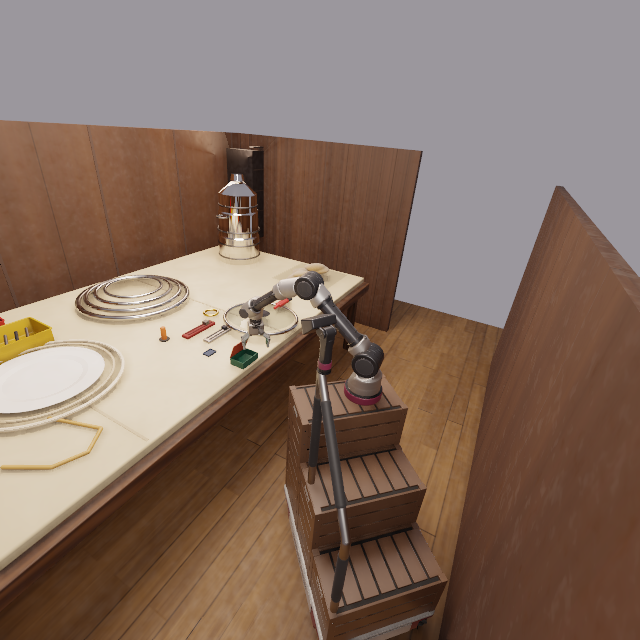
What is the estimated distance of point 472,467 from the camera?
7.648 ft

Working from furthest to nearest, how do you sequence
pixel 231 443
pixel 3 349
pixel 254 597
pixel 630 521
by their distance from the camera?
pixel 231 443
pixel 3 349
pixel 254 597
pixel 630 521

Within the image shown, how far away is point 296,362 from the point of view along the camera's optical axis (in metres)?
3.34

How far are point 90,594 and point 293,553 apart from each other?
3.078ft

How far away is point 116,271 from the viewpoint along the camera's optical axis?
311.5cm

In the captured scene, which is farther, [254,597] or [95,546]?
[95,546]

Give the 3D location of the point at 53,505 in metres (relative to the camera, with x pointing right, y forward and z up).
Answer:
(-0.893, 1.187, -0.622)

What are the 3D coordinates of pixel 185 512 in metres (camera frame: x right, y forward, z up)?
(-0.755, 1.988, -1.081)

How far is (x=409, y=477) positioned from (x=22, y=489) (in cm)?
146.8

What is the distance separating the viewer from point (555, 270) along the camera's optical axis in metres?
1.61

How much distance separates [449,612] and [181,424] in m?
1.41

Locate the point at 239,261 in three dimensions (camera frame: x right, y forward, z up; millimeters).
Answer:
(-753, 3313, 547)

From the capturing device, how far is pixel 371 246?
3.68m

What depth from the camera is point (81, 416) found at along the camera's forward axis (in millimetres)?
1541

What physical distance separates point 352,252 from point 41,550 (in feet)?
10.83

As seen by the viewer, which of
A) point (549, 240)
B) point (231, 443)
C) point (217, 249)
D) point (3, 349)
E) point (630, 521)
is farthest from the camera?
point (217, 249)

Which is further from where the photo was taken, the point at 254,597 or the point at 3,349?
the point at 3,349

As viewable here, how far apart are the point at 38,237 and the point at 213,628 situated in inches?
104.50

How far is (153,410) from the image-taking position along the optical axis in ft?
5.26

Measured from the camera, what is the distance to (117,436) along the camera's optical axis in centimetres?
146.0

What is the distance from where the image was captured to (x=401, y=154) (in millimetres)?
3207

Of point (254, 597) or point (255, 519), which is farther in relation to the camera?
point (255, 519)

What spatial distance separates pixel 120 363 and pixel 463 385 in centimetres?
274.3
